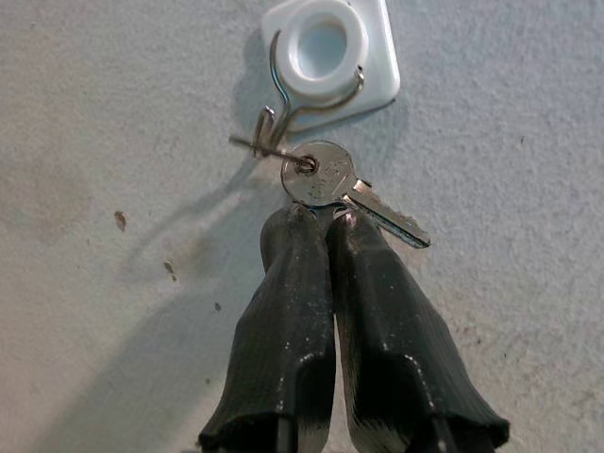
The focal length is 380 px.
<question>From the camera's point of view, how much farther is the spot at column 166, row 394 than the spot at column 394, row 42?
a. 9.4 centimeters
b. 3.9 centimeters
c. 2.5 centimeters
d. 6.0 centimeters</question>
<answer>d.</answer>
<question>From the camera's point of view, how much farther is the spot at column 133, row 386 than the spot at column 498, row 24?
a. 8.0 centimeters
b. 13.8 centimeters
c. 41.0 centimeters
d. 23.8 centimeters</question>
<answer>a.</answer>
<question>What depth would a depth sensor at the camera report for the spot at column 419, row 71?
a. 3.6 centimeters
b. 11.5 centimeters
c. 6.4 centimeters</question>
<answer>b.</answer>
